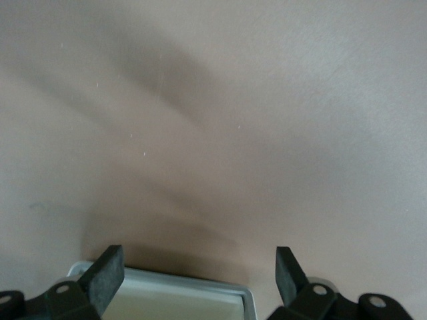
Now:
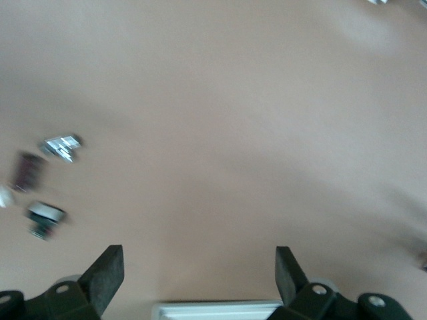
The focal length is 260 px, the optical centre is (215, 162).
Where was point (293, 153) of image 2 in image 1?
[340, 94]
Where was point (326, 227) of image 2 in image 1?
[344, 224]
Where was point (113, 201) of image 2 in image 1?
out of view
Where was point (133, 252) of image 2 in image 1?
[40, 194]
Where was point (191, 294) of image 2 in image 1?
[128, 260]
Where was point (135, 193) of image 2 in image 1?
[34, 103]
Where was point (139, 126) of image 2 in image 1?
out of view
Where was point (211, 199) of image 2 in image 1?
[171, 142]
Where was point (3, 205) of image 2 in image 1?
out of view
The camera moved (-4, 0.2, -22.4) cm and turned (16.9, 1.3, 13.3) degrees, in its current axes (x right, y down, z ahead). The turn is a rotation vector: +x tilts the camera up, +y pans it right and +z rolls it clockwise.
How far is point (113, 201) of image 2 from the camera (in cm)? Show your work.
In image 1: out of view, so can't triangulate
Depth by eye: about 47.8 cm
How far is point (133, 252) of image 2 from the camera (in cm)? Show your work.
In image 1: (40, 194)
Lens distortion: small
Corrected for the turn = (40, 194) rotated by (-16.9, -1.3, -13.3) degrees = (34, 325)
Shift in x = 34 - 133 = -99 px
Pixels from centre = 34 - 215 = -181 px
Depth = (focal length * move right - pixels from centre * move ahead) / shift = (260 * (-4) - (-181) * (-22.4)) / (-99) = (-1040 - 4054.4) / (-99) = -5094.4 / (-99) = 51.5 cm
